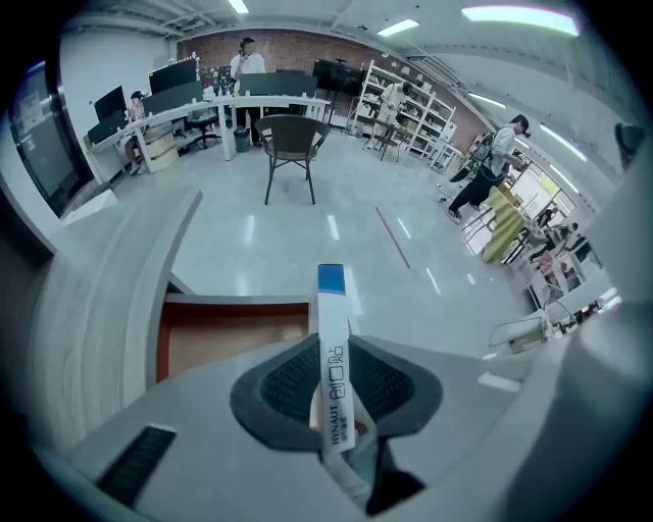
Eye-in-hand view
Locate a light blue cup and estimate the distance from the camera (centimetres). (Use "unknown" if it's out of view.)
unknown
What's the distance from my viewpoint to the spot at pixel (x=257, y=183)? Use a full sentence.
The spot at pixel (x=257, y=183) sits 137.9 cm from the camera.
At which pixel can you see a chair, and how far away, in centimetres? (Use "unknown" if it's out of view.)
(x=290, y=138), 84.4 cm
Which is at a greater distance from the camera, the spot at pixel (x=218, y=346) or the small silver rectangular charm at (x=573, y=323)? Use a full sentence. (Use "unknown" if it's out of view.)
unknown
